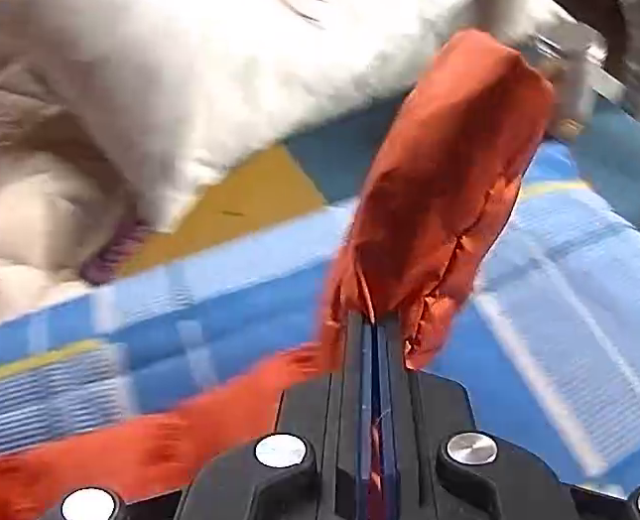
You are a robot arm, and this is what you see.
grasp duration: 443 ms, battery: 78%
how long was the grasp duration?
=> 443 ms
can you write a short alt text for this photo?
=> a black gripper pinches a strip of orange-red fabric above a blue plaid cloth.
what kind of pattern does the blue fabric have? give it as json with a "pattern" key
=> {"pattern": "plaid"}
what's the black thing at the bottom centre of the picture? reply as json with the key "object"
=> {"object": "robot gripper"}
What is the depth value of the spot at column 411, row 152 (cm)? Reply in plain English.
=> Relative to the camera, the spot at column 411, row 152 sits at a depth of 11.9 cm.
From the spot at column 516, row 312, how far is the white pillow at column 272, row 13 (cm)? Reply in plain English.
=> As the crow flies, the spot at column 516, row 312 to the white pillow at column 272, row 13 is 32.0 cm.
